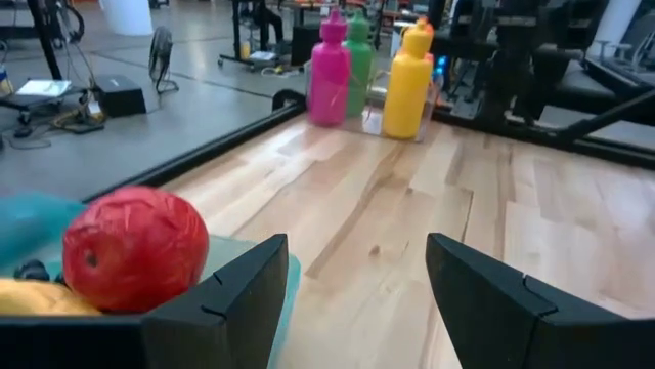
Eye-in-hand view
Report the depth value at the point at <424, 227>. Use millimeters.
Approximately 405 mm.

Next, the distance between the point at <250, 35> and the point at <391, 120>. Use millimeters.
Approximately 4583 mm.

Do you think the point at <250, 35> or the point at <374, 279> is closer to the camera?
The point at <374, 279>.

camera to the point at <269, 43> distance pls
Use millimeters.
Approximately 4741 mm.

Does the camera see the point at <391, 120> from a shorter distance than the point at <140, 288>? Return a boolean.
False

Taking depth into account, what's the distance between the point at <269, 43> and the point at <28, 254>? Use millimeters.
Approximately 4982 mm.

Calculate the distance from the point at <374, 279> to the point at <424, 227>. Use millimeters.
Approximately 115 mm.

